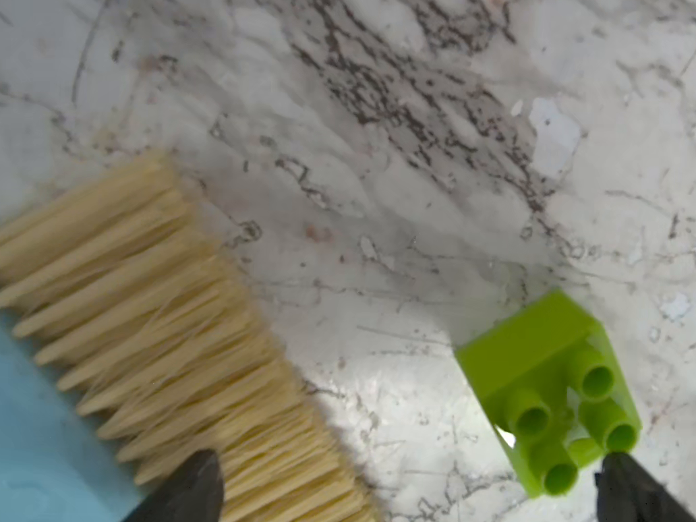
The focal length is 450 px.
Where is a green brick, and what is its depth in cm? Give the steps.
Position in the image: (541, 369)
Endpoints: (495, 425), (616, 362)
Size in the image = sqrt((616 - 495)^2 + (425 - 362)^2) = 136 px
Physical size ≈ 2.9 cm
Depth = focal length * physical size / size in the image = 450 * 2.9 / 136 = 9.6 cm
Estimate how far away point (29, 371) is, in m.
0.09
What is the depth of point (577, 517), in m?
0.14
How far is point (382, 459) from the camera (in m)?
0.12
